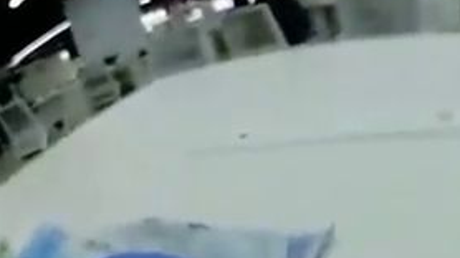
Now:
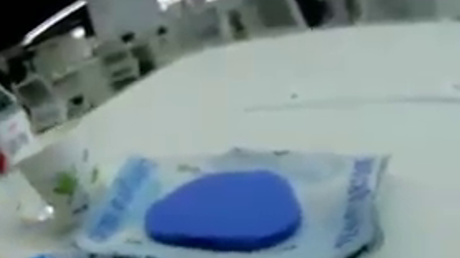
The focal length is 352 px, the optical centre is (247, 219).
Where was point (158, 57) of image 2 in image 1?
[139, 79]
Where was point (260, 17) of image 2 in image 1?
[242, 36]
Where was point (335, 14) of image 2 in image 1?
[316, 30]
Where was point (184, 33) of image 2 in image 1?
[164, 56]
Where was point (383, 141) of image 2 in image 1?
[339, 201]
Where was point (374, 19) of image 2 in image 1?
[355, 34]
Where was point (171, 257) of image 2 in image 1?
out of view
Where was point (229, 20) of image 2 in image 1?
[211, 41]
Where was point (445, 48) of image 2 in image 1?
[428, 65]
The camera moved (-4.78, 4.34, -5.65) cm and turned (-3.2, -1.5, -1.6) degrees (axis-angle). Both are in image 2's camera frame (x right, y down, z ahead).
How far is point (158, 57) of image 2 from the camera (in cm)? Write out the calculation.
Same point in image 1: (139, 79)
Lens distortion: too large to triangulate
Depth by eye ≈ 313.0 cm
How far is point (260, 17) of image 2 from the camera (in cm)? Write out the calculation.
Same point in image 1: (242, 36)
Lens distortion: too large to triangulate
Depth by eye ≈ 209.2 cm
